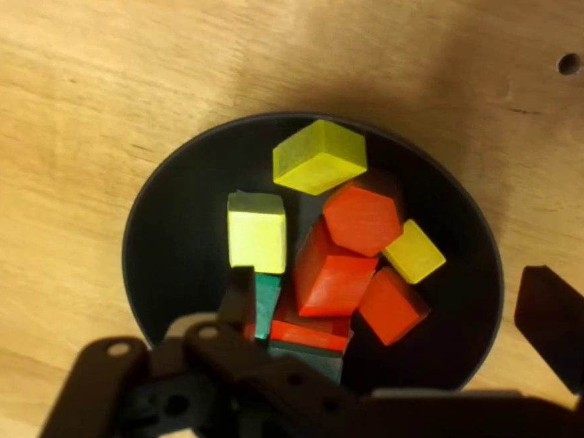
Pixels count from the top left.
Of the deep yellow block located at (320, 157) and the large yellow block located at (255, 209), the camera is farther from the large yellow block.
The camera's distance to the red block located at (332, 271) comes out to 24.1 cm.
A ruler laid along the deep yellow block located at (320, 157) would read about 4.5 cm.
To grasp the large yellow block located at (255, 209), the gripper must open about 2.9 cm.
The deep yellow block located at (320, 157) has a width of 3.2 cm.
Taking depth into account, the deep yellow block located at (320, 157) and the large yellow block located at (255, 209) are 5.0 cm apart.
